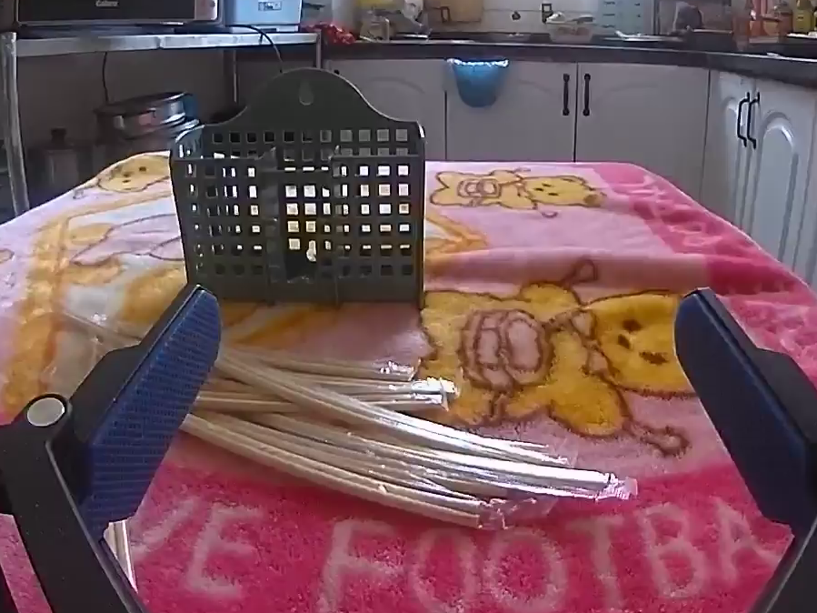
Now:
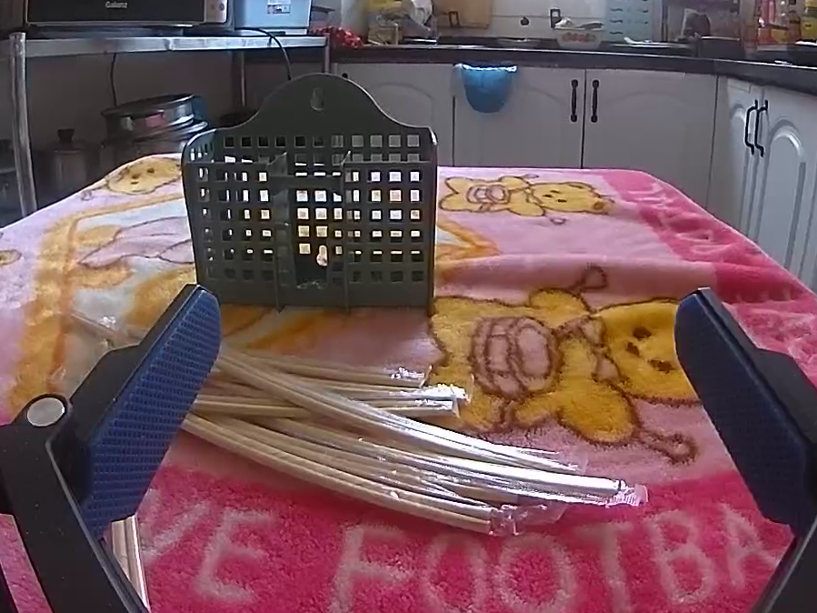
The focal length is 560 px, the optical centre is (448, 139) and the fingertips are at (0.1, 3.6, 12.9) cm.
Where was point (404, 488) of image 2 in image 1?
[393, 483]
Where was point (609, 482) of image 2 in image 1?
[600, 475]
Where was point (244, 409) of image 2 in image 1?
[234, 404]
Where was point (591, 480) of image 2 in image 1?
[581, 473]
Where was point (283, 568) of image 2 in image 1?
[272, 563]
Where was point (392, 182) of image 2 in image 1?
[380, 176]
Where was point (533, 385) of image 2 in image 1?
[523, 378]
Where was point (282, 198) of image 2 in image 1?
[271, 194]
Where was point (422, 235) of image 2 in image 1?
[411, 229]
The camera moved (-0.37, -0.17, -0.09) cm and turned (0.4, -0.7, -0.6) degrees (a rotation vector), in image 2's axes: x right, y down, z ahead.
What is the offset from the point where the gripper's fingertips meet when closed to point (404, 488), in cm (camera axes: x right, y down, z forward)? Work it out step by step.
In image 1: (393, 483)
Lens distortion: too large to triangulate
Estimated depth ≈ 20.3 cm
Right of the camera ≈ -1.9 cm
Down from the camera ≈ 14.8 cm
Offset = (right, down, depth) − fingertips = (-1.9, 14.8, 20.3) − (0.1, 3.6, 12.9) = (-2.0, 11.2, 7.4) cm
Between the fingers? no
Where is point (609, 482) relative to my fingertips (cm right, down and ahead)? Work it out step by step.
In image 1: (600, 475)
Lens distortion: too large to triangulate
Estimated depth ≈ 19.2 cm
Right of the camera ≈ 6.6 cm
Down from the camera ≈ 14.2 cm
Offset = (right, down, depth) − fingertips = (6.6, 14.2, 19.2) − (0.1, 3.6, 12.9) = (6.5, 10.6, 6.3) cm
Between the fingers? no
